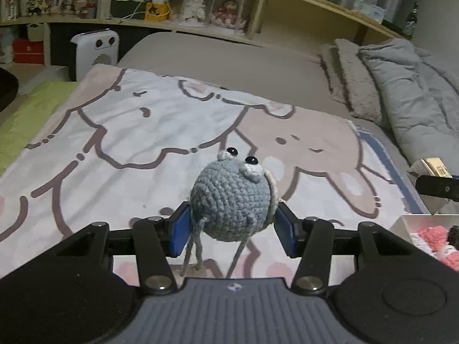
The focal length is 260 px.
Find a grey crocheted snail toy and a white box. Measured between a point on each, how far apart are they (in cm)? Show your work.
Grey crocheted snail toy: pixel (233, 200), depth ≈ 12.7 cm
White box: pixel (441, 220), depth ≈ 38.2 cm
Gap in the image plane ≈ 43.8 cm
Depth gap = 38.2 - 12.7 = 25.5 cm
Distance = sqrt(gap in the image plane^2 + depth gap^2) = sqrt(43.8^2 + 25.5^2) = 50.7 cm
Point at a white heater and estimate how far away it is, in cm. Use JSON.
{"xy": [95, 52], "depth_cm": 88.9}
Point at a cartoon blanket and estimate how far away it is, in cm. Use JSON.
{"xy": [124, 138], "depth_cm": 40.4}
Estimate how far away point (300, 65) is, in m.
1.029
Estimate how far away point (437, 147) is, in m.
0.573
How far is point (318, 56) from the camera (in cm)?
115.5
